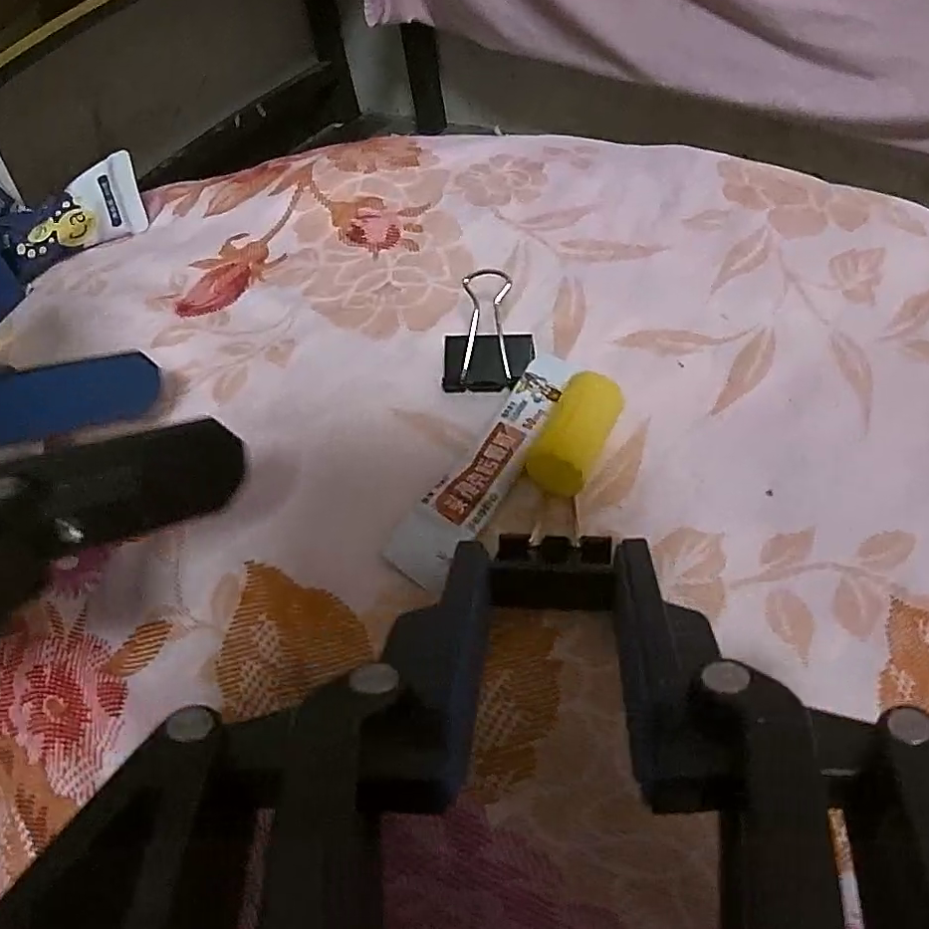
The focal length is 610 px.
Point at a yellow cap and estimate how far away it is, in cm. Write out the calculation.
Location: (565, 454)
Endpoints: (548, 418), (601, 449)
Apparent span = √((601 − 548)² + (449 − 418)²) = 61 px
Actual span ≈ 1.4 cm
Depth = focal length × actual span ÷ apparent span = 610 × 1.4 ÷ 61 = 14.0 cm
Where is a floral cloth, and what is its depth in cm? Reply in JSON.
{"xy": [857, 454], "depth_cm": 13.5}
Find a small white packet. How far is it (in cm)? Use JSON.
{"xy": [454, 513], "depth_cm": 13.4}
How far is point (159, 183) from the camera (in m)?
0.99
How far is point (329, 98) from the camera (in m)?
1.27
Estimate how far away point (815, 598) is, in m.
0.11
